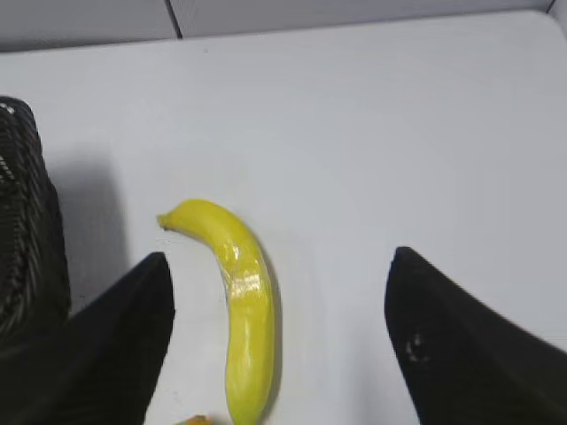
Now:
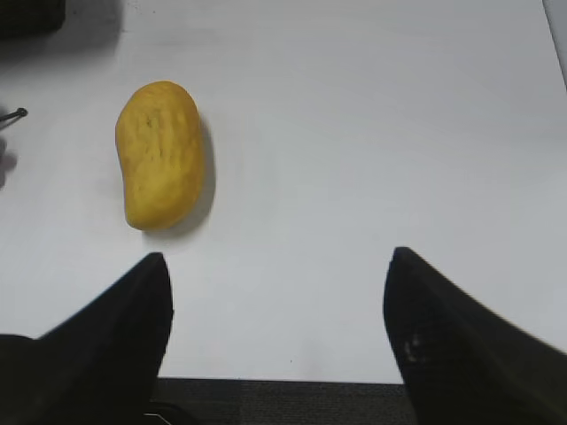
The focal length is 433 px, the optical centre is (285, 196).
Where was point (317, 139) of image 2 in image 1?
out of view
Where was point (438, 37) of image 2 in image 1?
[513, 269]
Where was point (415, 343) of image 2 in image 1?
on the gripper
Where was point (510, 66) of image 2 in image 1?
out of view
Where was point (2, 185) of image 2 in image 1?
out of view
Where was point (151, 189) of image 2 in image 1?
out of view
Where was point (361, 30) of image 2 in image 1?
hidden
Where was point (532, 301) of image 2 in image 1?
out of view
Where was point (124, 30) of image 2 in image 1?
hidden
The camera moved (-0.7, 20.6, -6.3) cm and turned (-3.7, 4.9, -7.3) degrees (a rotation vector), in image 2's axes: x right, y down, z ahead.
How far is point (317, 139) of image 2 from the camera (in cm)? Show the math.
Match in image 1: out of view, so can't triangulate
Depth ≈ 36.7 cm
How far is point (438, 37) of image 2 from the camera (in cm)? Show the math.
Match in image 1: (513, 269)
Lens distortion: small
With the camera's turn undone = (513, 269) rotated by (3.7, -4.9, 7.3) degrees = (457, 263)
Parallax in y = 263 − 37 = 226 px
Pixels from centre = 263 − 196 = 67 px
Depth = (focal length × move down − pixels from centre × move ahead) / parallax = (433 × 20.6 − 67 × (-6.3)) / 226 = (8919.8 − (-422.1)) / 226 = 9341.9 / 226 = 41.3 cm
